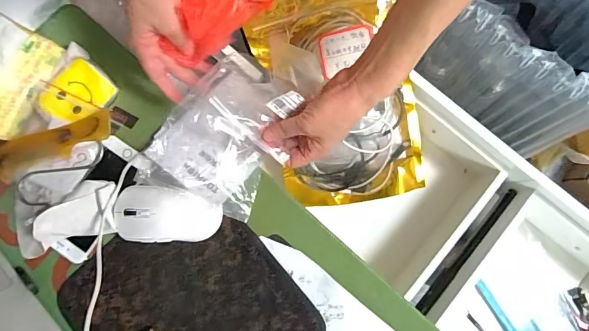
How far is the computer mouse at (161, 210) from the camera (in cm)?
42.9
